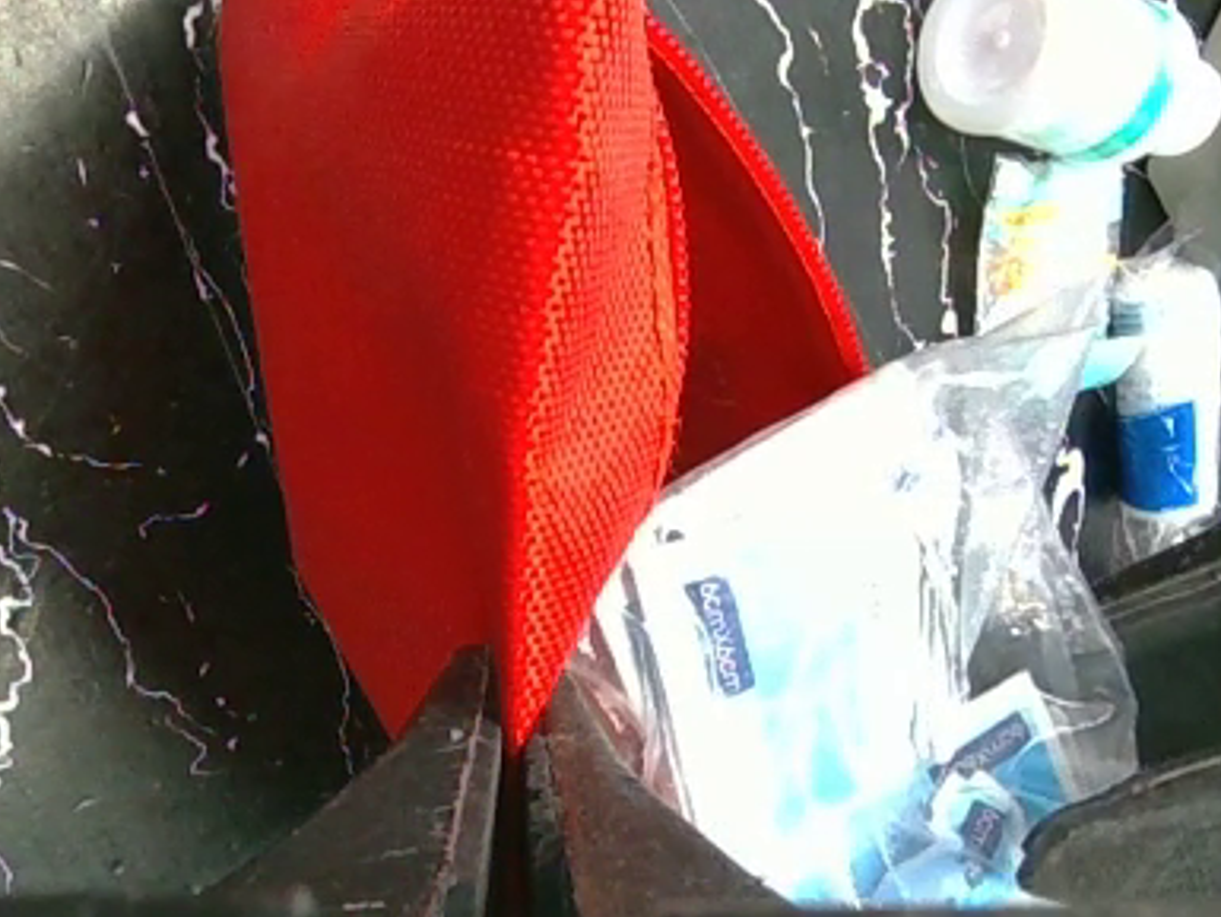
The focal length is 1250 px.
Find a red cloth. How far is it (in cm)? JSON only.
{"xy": [540, 280], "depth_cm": 9.8}
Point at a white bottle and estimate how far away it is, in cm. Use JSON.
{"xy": [1041, 55], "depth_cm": 30.0}
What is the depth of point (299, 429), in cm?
15.2
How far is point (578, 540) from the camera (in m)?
0.11
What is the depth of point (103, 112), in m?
0.20
